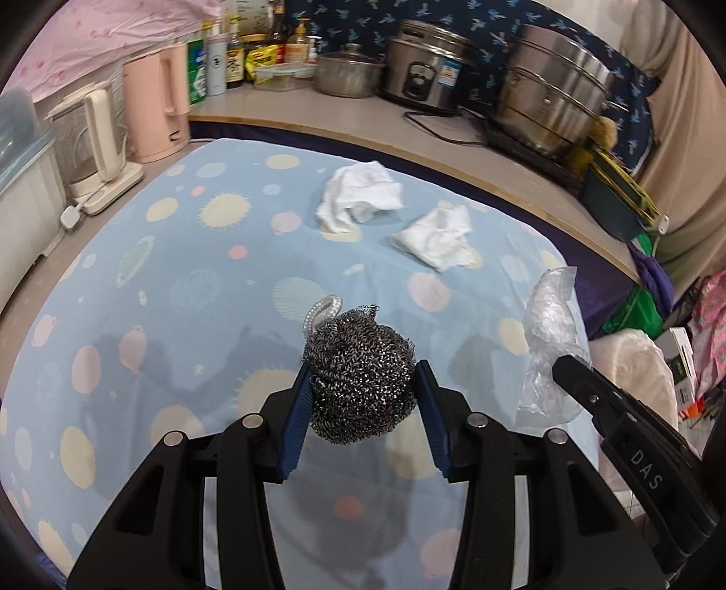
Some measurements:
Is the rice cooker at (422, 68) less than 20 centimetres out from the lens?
Nope
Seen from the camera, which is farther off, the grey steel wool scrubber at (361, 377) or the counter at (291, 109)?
The counter
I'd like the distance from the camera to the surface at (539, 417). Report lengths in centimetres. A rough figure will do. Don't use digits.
Fourteen centimetres
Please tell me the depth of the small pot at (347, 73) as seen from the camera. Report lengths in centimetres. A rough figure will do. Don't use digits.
Fifty-four centimetres
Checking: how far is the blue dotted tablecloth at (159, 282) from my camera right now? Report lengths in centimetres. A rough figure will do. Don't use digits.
Twenty-two centimetres
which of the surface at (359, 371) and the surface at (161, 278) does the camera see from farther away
The surface at (161, 278)
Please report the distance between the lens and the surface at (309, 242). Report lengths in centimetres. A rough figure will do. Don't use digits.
Twenty-nine centimetres
